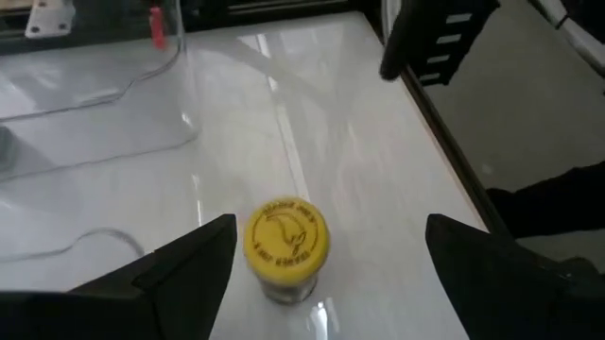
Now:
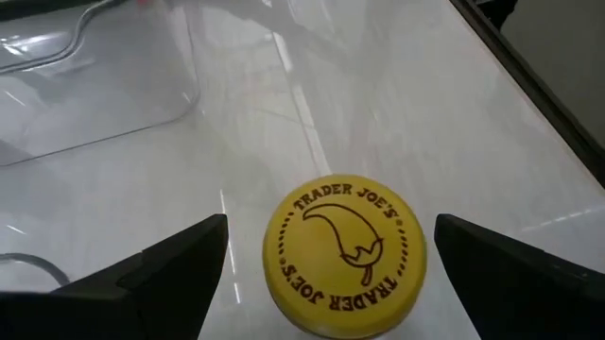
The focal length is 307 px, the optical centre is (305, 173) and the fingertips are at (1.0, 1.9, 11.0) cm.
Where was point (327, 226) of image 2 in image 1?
[279, 224]
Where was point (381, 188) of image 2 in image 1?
[310, 206]
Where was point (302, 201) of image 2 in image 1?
[267, 210]
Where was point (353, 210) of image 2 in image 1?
[293, 217]
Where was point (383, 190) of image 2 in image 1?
[311, 207]
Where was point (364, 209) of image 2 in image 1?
[299, 217]
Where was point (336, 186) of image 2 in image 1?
[285, 203]
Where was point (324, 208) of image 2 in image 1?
[278, 215]
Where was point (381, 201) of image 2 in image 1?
[308, 213]
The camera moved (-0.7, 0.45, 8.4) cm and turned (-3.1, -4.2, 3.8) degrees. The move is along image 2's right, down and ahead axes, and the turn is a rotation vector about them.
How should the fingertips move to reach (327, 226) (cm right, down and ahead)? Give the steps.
Same point in image 1: (279, 224)
Lens distortion: small
With the camera's turn undone = (279, 224) rotated by (3.1, 4.2, -3.8) degrees = (305, 208)
Parallax in x = 305 - 327 = -22 px
Pixels from centre = 305 - 305 = 0 px
Depth = (focal length * move right - pixels from centre * move ahead) / parallax = (307 * (-0.7) - 0 * 8.4) / (-22) = (-214.9 - 0) / (-22) = -214.9 / (-22) = 9.8 cm
Right of the camera = (x - centre x) * depth / focal length = (327 - 305) * 9.8 / 307 = 0.7 cm
Down from the camera = (y - centre y) * depth / focal length = (226 - 173) * 9.8 / 307 = 1.7 cm
Offset = (right, down, depth) - fingertips = (0.7, 1.7, 9.8) - (1.0, 1.9, 11.0) = (-0.3, -0.2, -1.2) cm
Between the fingers? yes
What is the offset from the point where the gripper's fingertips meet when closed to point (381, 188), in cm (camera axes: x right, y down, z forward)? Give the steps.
Same point in image 1: (310, 206)
Lens distortion: small
With the camera's turn undone = (310, 206) rotated by (3.1, 4.2, -3.8) degrees = (334, 188)
Parallax in x = 334 - 381 = -47 px
Pixels from centre = 334 - 305 = 29 px
Depth = (focal length * move right - pixels from centre * move ahead) / parallax = (307 * (-0.7) - 29 * 8.4) / (-47) = (-214.9 - 243.6) / (-47) = -458.5 / (-47) = 9.8 cm
Right of the camera = (x - centre x) * depth / focal length = (381 - 305) * 9.8 / 307 = 2.4 cm
Down from the camera = (y - centre y) * depth / focal length = (188 - 173) * 9.8 / 307 = 0.5 cm
Offset = (right, down, depth) - fingertips = (2.4, 0.5, 9.8) - (1.0, 1.9, 11.0) = (1.4, -1.4, -1.2) cm
Between the fingers? maybe
